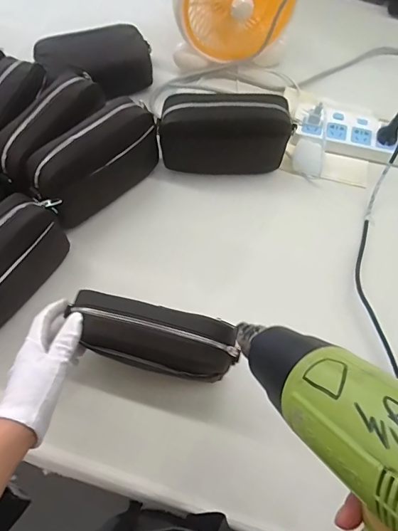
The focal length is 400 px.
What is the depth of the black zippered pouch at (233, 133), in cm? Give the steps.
Edge pixels: (158, 131), (291, 133)
Actual size ~ 20.6 cm
Size in pixels = sqrt((291 - 158)**2 + (133 - 131)**2) = 133 px
Distance from the camera = focal length * actual size / size in pixels = 400 * 20.6 / 133 = 62.0 cm
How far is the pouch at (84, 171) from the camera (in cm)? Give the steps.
Edge pixels: (38, 197), (154, 119)
Actual size ~ 20.3 cm
Size in pixels = sqrt((154 - 38)**2 + (197 - 119)**2) = 140 px
Distance from the camera = focal length * actual size / size in pixels = 400 * 20.3 / 140 = 58.0 cm
